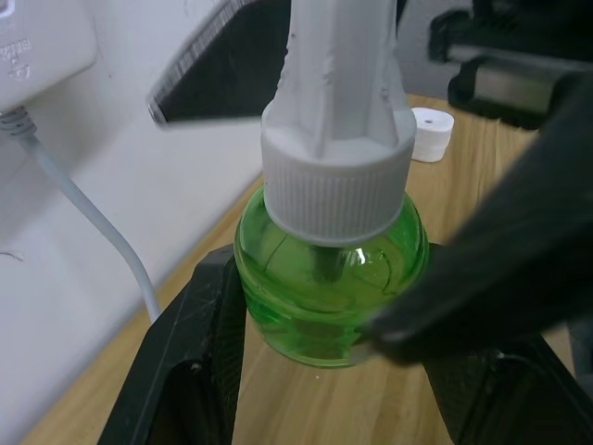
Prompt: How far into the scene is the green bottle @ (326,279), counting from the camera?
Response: 6.6 cm

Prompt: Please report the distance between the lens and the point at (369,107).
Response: 5.2 cm

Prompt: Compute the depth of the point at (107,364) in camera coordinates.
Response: 25.9 cm

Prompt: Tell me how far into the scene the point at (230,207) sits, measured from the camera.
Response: 38.0 cm

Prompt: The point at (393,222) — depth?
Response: 6.2 cm

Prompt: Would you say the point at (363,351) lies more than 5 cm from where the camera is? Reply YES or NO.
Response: YES

